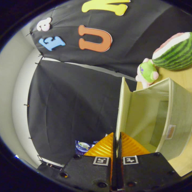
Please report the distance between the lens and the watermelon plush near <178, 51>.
0.147 m
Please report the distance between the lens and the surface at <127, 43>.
0.491 m
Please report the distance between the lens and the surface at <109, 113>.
0.954 m
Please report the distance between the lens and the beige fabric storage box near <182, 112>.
0.128 m
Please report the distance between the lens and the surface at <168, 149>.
0.114 m
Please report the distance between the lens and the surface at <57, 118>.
0.915 m
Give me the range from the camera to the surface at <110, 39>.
0.507 m
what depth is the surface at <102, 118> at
0.952 m
